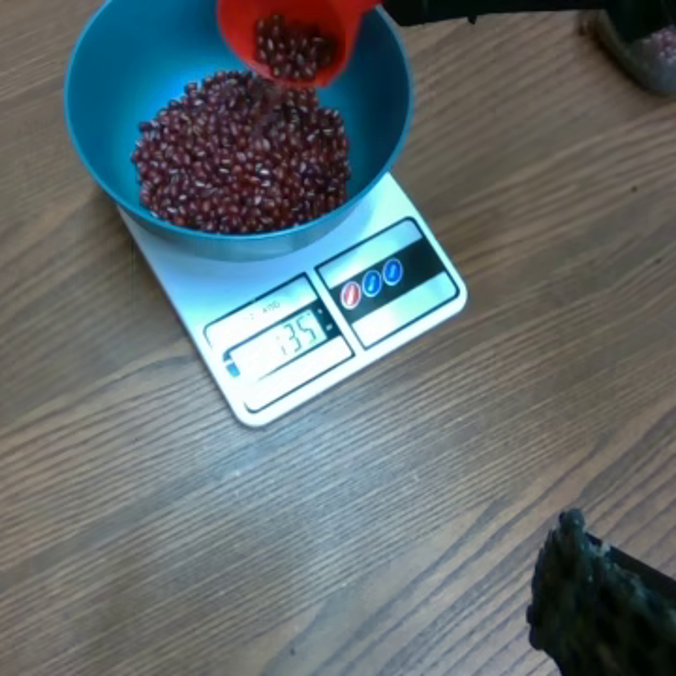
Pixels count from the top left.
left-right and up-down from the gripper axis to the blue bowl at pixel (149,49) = Left: 6.1 cm; up: 6.8 cm
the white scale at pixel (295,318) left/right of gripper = Right
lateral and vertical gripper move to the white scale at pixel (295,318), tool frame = Right: 2.1 cm; down: 6.9 cm
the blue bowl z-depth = 34.0 cm
